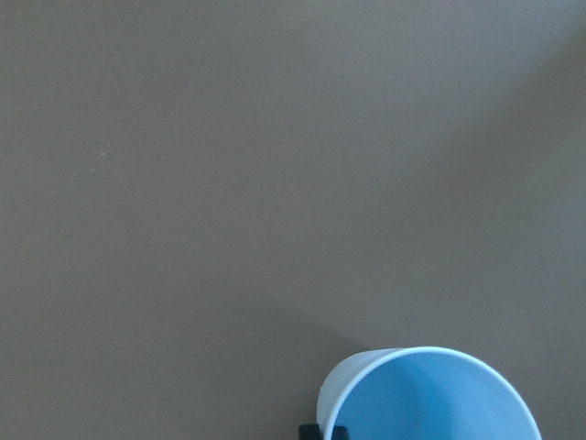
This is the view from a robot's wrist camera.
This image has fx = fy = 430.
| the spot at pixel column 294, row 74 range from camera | 246 mm. |
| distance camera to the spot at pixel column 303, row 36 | 249 mm. |
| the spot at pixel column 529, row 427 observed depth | 178 mm. |
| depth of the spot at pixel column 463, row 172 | 243 mm. |
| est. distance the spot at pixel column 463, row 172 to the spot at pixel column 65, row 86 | 229 mm. |
